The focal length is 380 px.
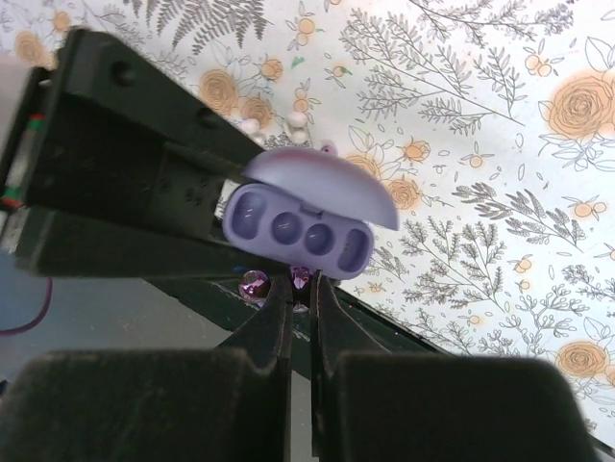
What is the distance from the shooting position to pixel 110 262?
0.13 meters

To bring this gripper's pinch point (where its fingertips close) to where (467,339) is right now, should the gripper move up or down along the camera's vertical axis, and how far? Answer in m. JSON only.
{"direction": "down", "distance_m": 0.081}

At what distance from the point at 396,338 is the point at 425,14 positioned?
11.42 inches

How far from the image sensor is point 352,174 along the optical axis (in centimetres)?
13.3

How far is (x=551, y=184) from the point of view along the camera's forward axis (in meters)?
0.29

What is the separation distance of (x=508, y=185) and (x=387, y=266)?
12.4cm

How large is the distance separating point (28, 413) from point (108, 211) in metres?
0.13

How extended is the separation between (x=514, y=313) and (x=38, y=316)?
0.59 m

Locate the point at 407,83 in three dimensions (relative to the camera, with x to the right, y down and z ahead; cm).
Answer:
(7.8, -11.9, 29.4)

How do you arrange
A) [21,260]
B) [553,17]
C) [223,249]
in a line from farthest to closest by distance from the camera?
[553,17] > [223,249] > [21,260]

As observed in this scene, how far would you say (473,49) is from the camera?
0.895ft

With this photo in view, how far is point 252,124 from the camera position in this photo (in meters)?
0.33

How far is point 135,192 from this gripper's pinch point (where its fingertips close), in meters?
0.08

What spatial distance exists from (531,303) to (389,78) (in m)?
0.23

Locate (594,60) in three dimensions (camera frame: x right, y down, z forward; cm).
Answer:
(19.5, -11.9, 25.5)

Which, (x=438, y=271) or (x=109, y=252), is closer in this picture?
(x=109, y=252)

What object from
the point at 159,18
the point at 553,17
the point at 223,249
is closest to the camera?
the point at 223,249

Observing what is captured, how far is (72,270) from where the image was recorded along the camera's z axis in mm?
121

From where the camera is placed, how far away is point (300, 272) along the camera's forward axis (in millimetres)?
149

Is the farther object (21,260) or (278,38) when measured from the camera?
(278,38)

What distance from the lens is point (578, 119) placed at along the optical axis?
270 mm

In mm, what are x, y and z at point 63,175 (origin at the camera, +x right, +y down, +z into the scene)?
(-82, -20, 125)

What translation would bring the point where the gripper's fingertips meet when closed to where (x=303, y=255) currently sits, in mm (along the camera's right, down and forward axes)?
(-1, -11, 4)

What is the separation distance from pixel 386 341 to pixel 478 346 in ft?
0.29

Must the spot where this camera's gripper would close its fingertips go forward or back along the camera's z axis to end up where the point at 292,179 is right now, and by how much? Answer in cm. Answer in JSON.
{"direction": "back", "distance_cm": 2.3}

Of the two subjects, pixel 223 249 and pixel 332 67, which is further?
pixel 332 67

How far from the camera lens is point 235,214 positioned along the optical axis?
14.7cm
